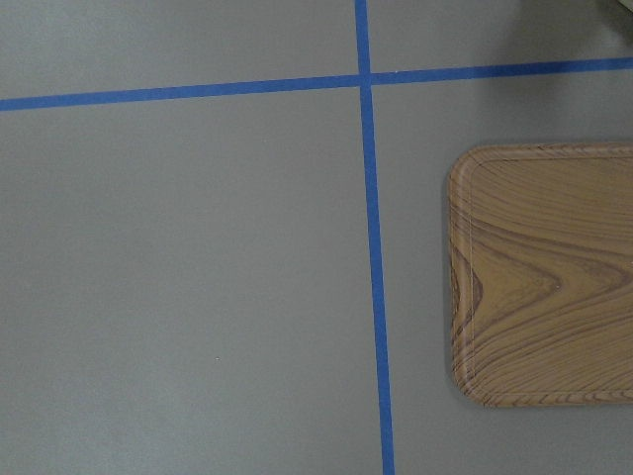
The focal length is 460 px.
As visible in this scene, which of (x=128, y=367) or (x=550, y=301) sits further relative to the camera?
(x=128, y=367)

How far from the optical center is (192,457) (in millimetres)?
404

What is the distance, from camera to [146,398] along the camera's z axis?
1.325 ft

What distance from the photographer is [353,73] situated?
15.41 inches

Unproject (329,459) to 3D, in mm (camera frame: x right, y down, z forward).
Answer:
(12, 193, 401)

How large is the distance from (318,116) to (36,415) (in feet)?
1.192

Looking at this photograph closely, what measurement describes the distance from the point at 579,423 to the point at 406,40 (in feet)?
1.183

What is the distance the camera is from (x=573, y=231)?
14.77 inches

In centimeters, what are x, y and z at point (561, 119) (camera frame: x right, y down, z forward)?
(20.7, -10.2, 38.8)

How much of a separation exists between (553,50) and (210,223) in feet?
1.072

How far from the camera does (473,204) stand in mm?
377

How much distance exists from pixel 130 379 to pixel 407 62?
0.365 metres

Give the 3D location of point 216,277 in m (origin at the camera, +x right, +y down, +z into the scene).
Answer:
(-0.087, 0.033, 0.399)

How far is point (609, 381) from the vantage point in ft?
1.237

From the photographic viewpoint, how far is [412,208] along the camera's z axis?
15.48 inches

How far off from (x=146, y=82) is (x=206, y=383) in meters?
0.266

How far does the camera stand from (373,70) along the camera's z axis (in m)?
0.391

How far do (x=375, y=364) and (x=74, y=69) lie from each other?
36.5 centimetres

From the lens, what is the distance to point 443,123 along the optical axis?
1.281ft

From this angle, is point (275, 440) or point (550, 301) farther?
point (275, 440)
